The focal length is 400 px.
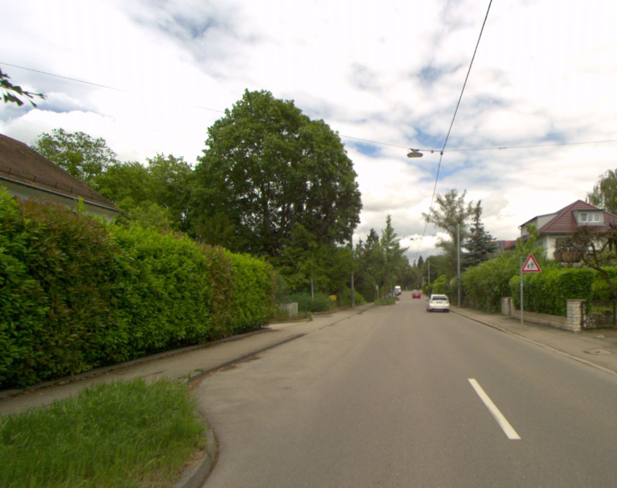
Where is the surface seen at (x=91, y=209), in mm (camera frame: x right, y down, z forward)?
(-9029, -1327, 20567)

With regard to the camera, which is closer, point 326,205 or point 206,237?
point 206,237

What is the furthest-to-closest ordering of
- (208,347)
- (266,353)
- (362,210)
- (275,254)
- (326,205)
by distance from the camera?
(326,205)
(275,254)
(362,210)
(208,347)
(266,353)

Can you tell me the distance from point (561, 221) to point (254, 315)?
34.1 meters

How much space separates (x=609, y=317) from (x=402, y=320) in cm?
1197

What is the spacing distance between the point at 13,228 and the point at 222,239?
2904cm

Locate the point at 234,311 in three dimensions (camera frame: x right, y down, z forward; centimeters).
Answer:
(-230, 232, 1428)

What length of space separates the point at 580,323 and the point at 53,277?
1422cm

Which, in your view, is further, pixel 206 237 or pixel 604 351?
pixel 206 237

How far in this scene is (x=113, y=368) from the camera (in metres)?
9.24

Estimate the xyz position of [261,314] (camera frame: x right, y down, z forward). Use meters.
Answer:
(-1.68, 2.82, 16.44)

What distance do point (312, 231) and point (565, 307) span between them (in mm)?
32723

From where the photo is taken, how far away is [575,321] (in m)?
12.0

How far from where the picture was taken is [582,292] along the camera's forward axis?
493 inches

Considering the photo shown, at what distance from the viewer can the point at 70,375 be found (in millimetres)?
7984

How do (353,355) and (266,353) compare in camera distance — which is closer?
(353,355)

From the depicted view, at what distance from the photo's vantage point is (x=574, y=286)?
12544mm

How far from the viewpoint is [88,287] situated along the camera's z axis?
827cm

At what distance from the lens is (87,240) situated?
8.54 m

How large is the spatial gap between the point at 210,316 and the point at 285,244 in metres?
28.7

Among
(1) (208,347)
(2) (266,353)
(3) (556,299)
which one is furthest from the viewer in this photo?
(3) (556,299)

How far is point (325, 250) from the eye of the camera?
118ft

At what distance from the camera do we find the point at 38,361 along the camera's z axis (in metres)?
7.32
